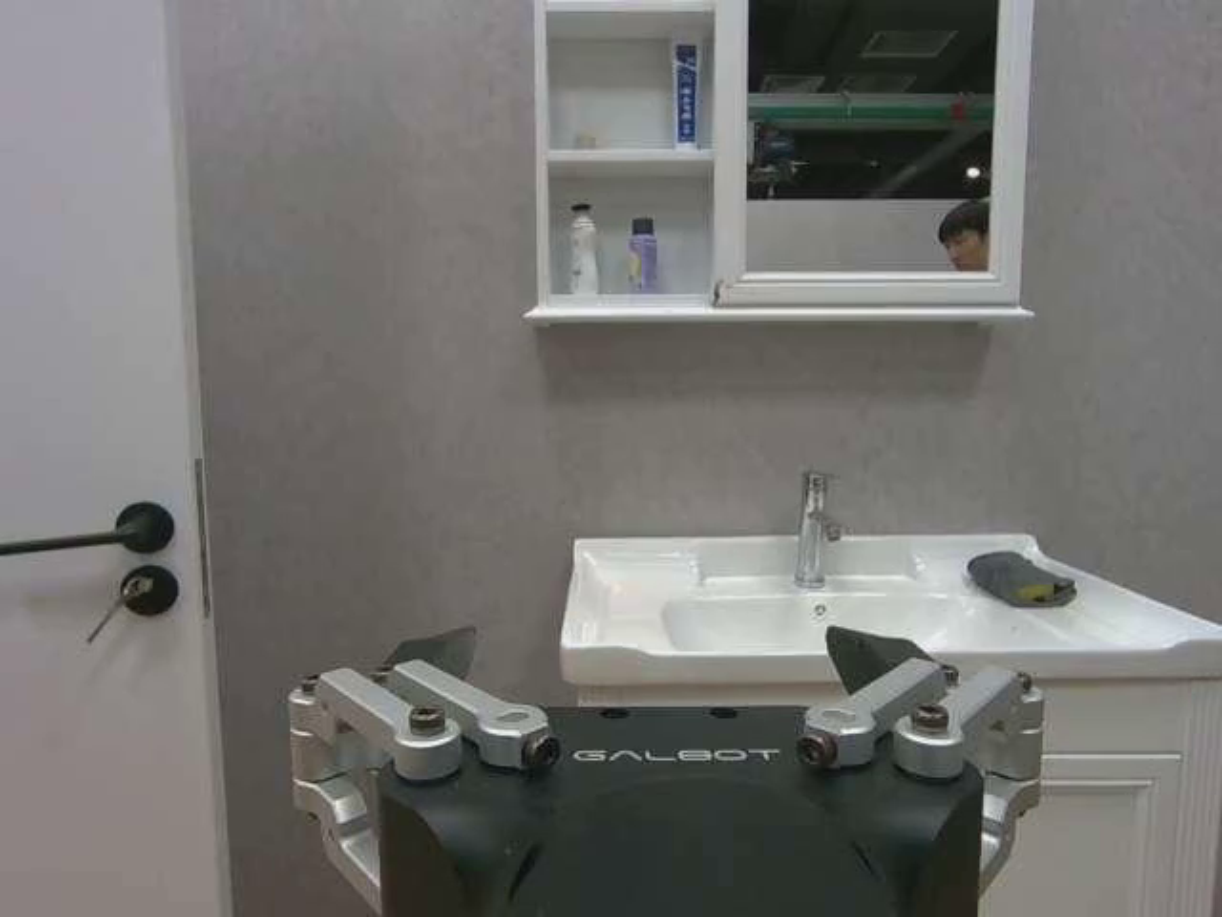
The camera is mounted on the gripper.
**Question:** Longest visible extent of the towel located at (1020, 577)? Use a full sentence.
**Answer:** A ruler laid along the towel located at (1020, 577) would read about 154 millimetres.

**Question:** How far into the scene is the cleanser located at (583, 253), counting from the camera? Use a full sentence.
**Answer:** The distance from the camera to the cleanser located at (583, 253) is 1208 millimetres.

